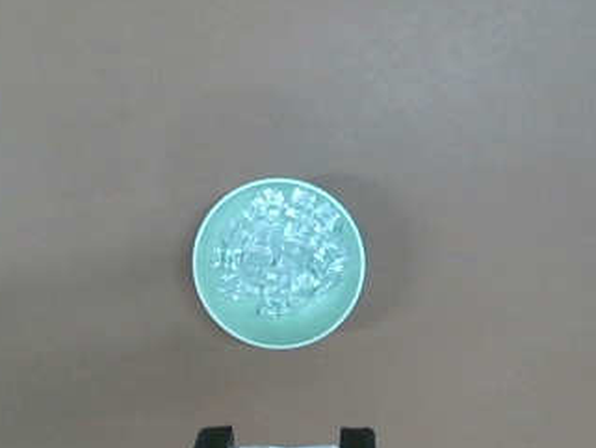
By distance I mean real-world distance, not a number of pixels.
- Calculate the distance from pixel (285, 105) to pixel (65, 175). A rough figure will do.
- 195 millimetres
- Any green bowl in view?
- Yes
